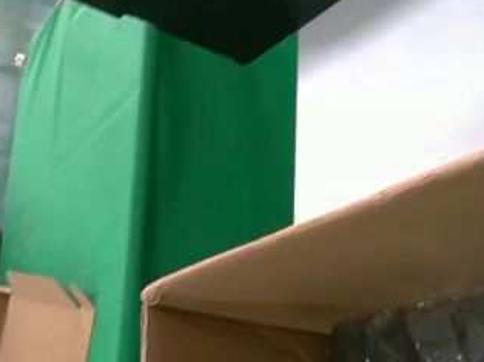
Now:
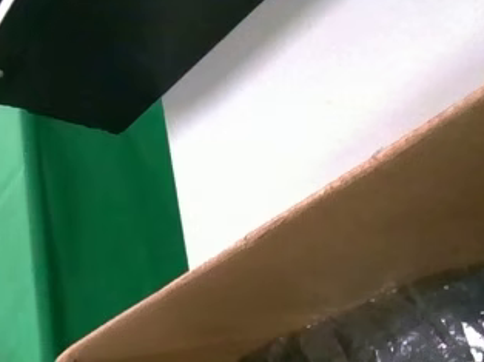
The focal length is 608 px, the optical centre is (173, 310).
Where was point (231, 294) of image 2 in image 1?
[348, 254]
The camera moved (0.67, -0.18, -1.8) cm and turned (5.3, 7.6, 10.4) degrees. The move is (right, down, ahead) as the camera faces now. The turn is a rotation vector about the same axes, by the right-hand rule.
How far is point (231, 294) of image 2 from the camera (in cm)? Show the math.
In image 1: (348, 254)
Lens distortion: small
Corrected for the turn = (348, 254) rotated by (-5.3, -7.6, -10.4) degrees = (256, 288)
Shift in x = 256 - 231 = 25 px
Pixels from centre = 256 - 173 = 83 px
Depth = (focal length * move right - pixels from centre * move ahead) / shift = (608 * 0.67 - 83 * (-1.8)) / 25 = (407.36 - (-149.4)) / 25 = 556.76 / 25 = 22.3 cm
